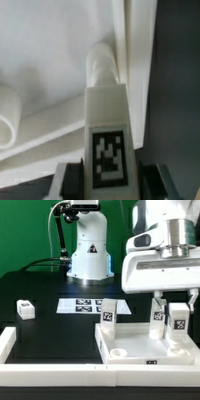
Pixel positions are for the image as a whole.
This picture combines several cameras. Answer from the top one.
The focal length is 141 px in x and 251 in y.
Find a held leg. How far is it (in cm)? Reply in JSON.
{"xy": [109, 125], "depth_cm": 8.9}
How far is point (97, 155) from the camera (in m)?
0.083
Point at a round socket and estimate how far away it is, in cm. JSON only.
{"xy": [103, 64], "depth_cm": 11.5}
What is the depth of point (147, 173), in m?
0.078
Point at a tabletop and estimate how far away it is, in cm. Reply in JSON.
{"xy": [53, 53], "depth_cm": 15.5}
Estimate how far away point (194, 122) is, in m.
0.234
